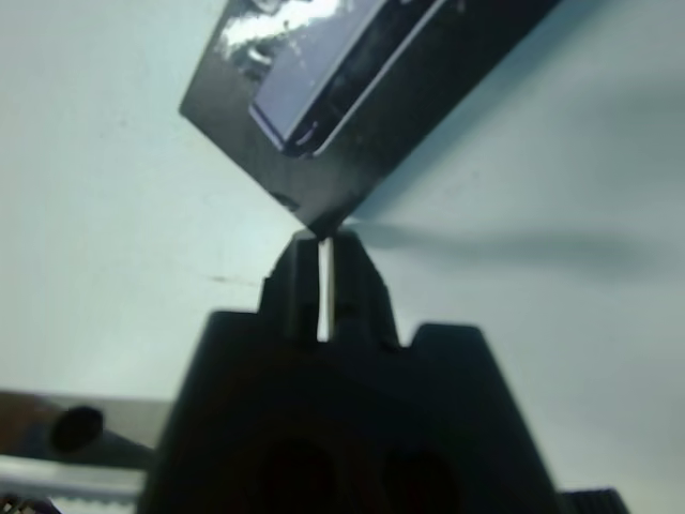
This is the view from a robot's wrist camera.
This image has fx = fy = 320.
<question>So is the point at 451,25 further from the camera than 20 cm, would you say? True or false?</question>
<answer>False.</answer>
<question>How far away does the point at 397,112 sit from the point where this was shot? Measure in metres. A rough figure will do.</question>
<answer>The camera is 0.08 m from the point at 397,112.</answer>
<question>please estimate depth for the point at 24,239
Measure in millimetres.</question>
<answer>Estimated at 166 mm.</answer>
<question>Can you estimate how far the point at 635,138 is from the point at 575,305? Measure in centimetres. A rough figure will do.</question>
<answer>It's about 5 cm.</answer>
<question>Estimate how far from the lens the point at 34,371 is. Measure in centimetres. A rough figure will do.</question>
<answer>About 24 cm from the camera.</answer>
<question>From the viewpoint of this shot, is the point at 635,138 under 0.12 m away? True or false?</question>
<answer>True.</answer>
